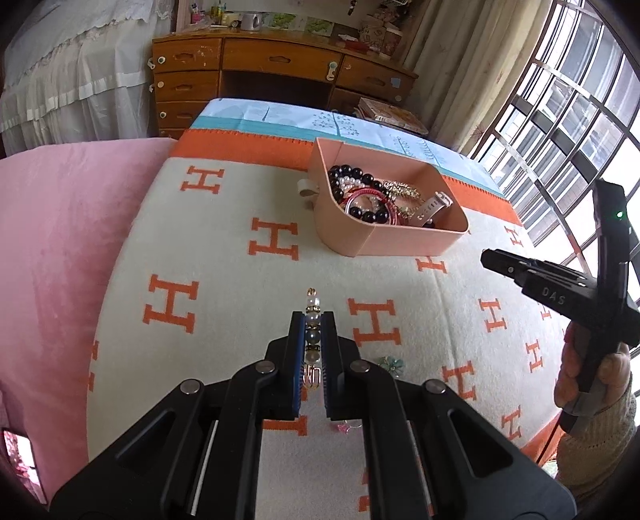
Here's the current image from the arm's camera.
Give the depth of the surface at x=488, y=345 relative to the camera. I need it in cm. 21.4 cm.
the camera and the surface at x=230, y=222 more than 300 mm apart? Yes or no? No.
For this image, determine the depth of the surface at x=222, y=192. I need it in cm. 25.0 cm.
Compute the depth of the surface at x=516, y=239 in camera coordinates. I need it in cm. 35.4 cm.
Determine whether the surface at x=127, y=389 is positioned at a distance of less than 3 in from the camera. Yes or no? No.
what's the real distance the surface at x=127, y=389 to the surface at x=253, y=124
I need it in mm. 381 mm.
